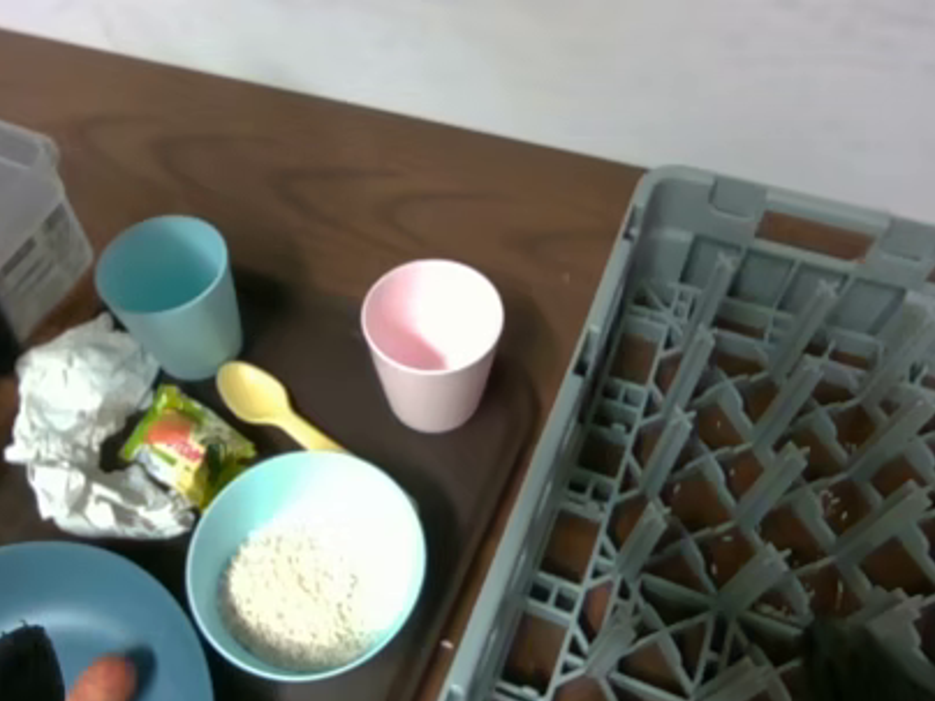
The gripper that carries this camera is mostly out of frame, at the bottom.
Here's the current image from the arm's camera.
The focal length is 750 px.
the bowl at (306, 482) side-to-side offset from the jaws:
left by 61 millimetres
end effector to the bowl at (306, 482) axial:
288 millimetres
